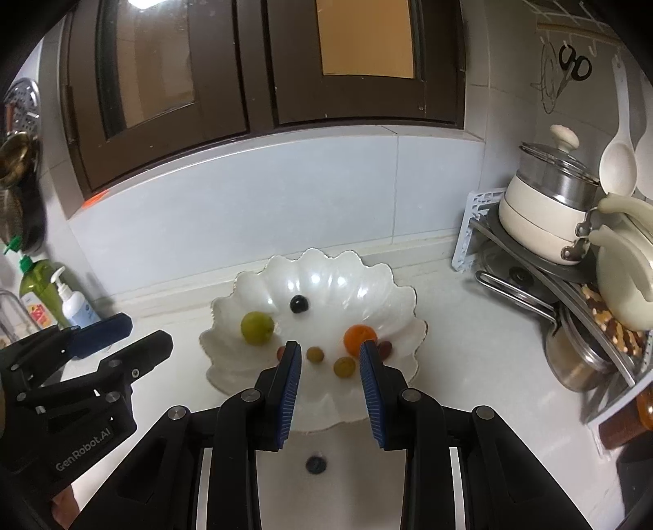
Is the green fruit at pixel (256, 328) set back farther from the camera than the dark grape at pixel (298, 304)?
No

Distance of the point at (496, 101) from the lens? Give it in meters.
It's about 0.289 m away.

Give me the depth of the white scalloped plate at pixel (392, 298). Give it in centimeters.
Looks like 34.8 cm.

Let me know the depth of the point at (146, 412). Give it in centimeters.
Close to 26.0 cm.

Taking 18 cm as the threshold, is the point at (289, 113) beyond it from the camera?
Yes

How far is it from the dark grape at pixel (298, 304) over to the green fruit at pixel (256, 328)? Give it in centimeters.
~8.1 cm

